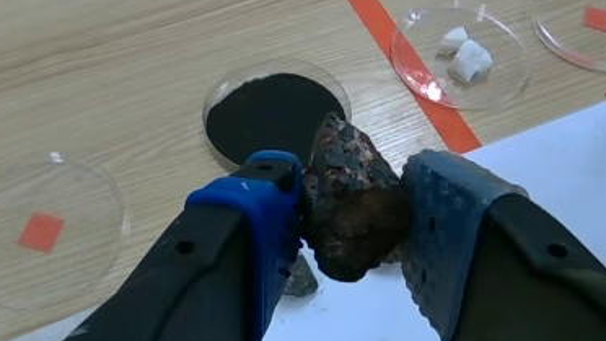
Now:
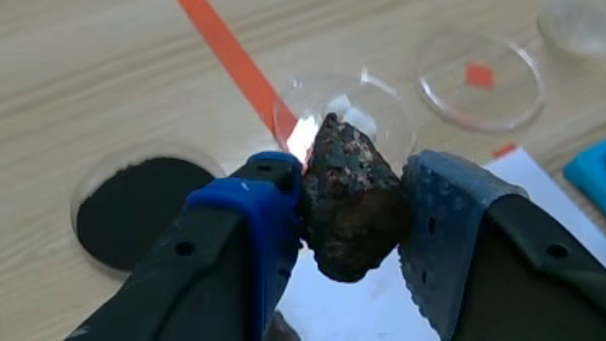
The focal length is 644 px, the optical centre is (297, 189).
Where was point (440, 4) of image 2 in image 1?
out of view
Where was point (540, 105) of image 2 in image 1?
out of view
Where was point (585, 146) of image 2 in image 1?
out of view
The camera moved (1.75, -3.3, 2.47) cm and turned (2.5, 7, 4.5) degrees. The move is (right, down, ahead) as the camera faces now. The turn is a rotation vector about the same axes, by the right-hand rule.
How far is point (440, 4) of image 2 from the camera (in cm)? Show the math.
In image 1: out of view, so can't triangulate
Depth by eye ≈ 48.6 cm
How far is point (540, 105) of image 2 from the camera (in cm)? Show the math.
In image 1: out of view, so can't triangulate
Depth by eye ≈ 43.2 cm
